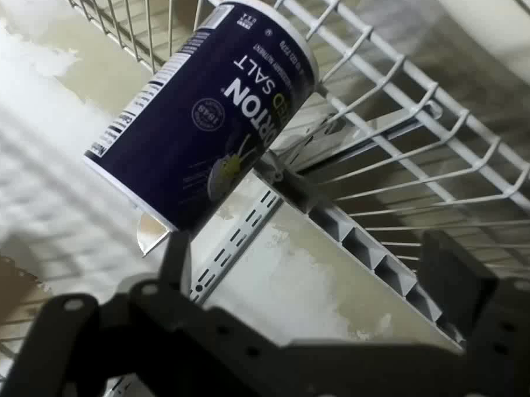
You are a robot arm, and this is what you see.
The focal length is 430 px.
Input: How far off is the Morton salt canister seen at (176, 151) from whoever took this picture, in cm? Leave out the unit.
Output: 23.0
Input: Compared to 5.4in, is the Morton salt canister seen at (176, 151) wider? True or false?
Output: false
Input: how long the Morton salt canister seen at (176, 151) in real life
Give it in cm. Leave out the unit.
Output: 13.6
